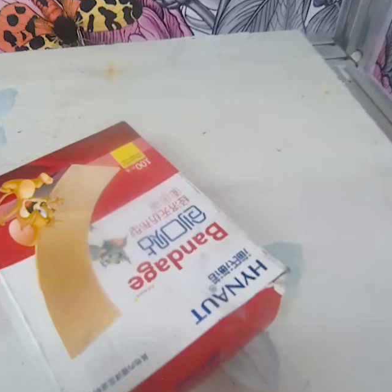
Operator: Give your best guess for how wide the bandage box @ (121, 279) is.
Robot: 0.104 meters.
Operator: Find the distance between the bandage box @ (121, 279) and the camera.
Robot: 0.178 meters.
